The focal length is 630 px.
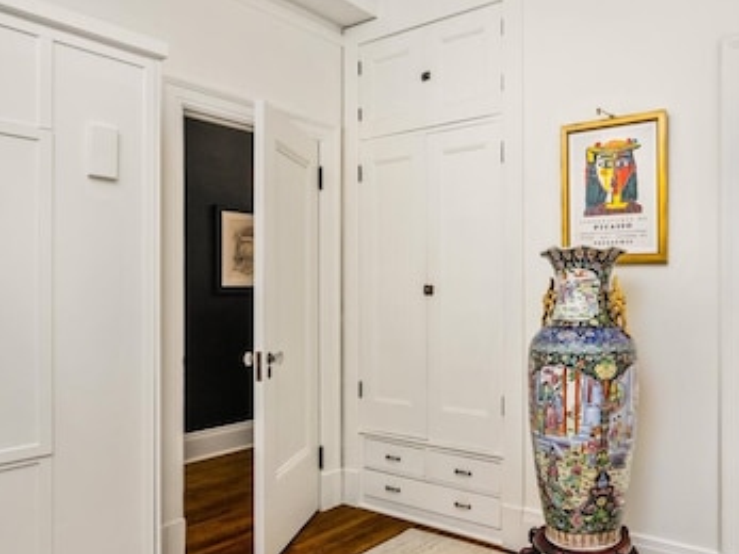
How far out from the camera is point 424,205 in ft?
10.8

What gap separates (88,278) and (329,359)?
62.4 inches

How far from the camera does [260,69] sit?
3.35 metres

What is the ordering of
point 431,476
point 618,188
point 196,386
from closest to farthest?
1. point 618,188
2. point 431,476
3. point 196,386

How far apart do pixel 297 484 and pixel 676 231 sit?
218cm

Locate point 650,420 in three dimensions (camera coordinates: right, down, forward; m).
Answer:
(1.17, 0.60, 2.42)

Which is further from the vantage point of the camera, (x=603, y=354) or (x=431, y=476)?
(x=431, y=476)

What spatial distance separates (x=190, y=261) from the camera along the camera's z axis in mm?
5014

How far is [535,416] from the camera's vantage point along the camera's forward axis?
7.34 ft

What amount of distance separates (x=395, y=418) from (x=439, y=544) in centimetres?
71

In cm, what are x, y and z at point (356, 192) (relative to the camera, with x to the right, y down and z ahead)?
(-4, -48, 364)

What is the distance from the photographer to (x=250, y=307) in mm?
5425

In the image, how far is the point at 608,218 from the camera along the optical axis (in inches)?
99.5

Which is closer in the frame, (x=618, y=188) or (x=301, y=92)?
(x=618, y=188)

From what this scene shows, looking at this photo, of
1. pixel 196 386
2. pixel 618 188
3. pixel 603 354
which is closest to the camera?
pixel 603 354

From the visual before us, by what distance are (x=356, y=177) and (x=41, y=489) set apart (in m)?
2.12

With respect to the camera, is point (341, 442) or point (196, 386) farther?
point (196, 386)

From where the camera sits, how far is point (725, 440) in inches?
85.4

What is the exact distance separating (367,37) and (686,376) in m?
2.51

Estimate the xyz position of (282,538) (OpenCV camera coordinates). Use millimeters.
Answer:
(-374, 1205, 3016)

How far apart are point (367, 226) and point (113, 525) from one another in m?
1.88

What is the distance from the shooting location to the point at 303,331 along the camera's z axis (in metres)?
3.36

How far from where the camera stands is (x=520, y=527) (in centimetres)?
283
